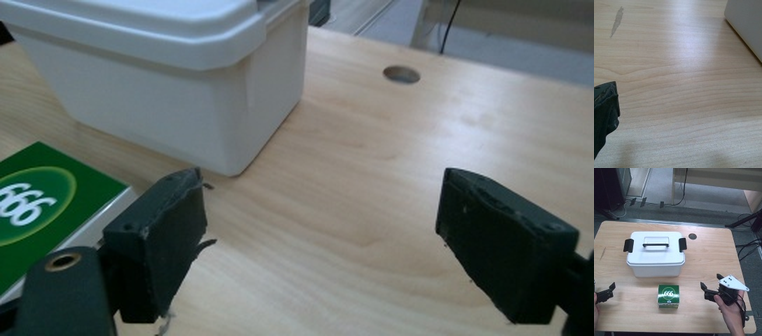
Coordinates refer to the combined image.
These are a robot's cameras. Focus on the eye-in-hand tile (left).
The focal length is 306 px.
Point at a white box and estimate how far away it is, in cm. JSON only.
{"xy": [161, 77], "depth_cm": 21.4}
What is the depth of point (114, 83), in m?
0.244
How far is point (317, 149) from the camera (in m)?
0.307
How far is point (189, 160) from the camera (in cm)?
28.0
